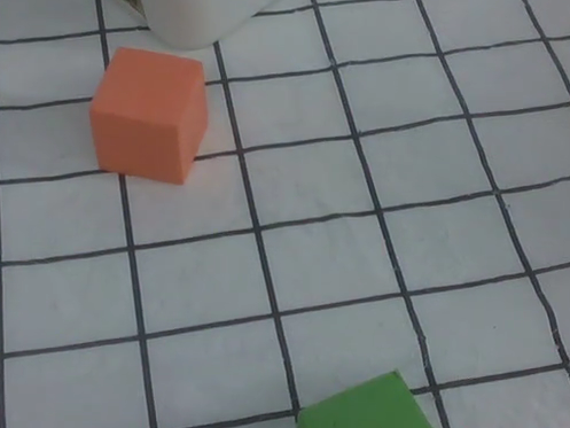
Pixel column 282, row 263 appears at a camera distance of 39.2 cm.
Of pixel column 535, row 405 and pixel column 45, row 67, the one nearer the lens is pixel column 535, row 405.
From where the picture was taken, pixel column 272, row 313 is about 37.7 cm away.
The distance of pixel column 45, row 67 from pixel column 61, row 387 is about 16.0 cm.
The photo places pixel column 287, row 360 at a depth of 36.5 cm.
Pixel column 61, row 387 is at a depth of 35.6 cm.
The camera's distance to pixel column 389, row 226 comes out to 40.4 cm.
Measured point to point, pixel column 535, row 405 and pixel column 282, row 263 are 10.5 cm apart.
